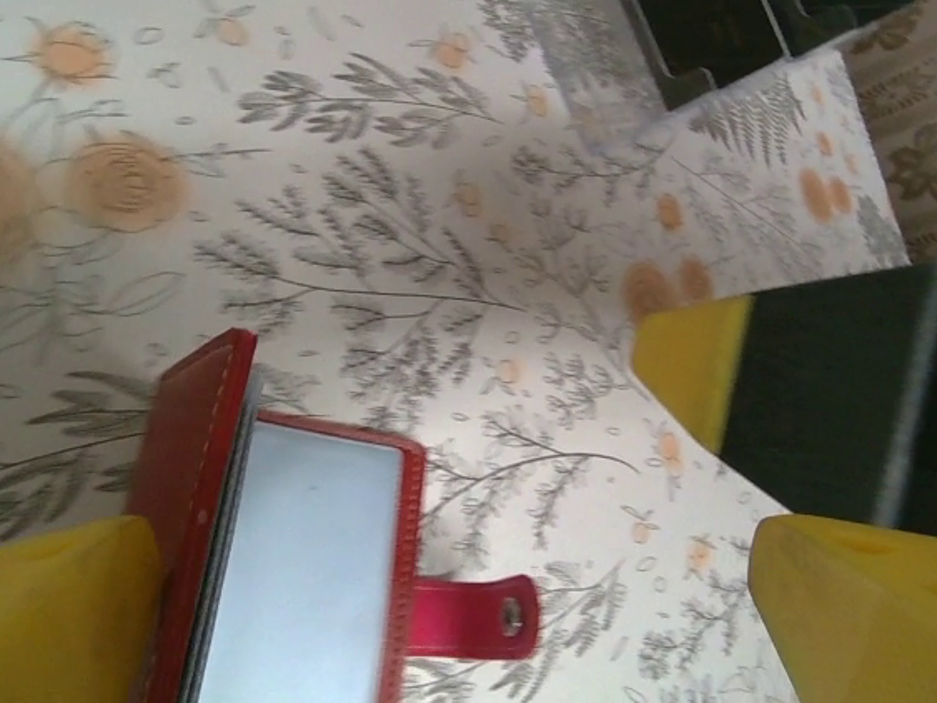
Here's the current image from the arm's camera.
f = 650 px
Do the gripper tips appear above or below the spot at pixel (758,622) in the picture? above
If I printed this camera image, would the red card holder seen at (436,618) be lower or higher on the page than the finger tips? lower
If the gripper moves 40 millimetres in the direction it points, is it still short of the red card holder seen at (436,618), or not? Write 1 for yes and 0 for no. 1
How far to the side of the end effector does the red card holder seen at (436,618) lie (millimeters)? 11 left
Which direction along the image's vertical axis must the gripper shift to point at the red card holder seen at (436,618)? down
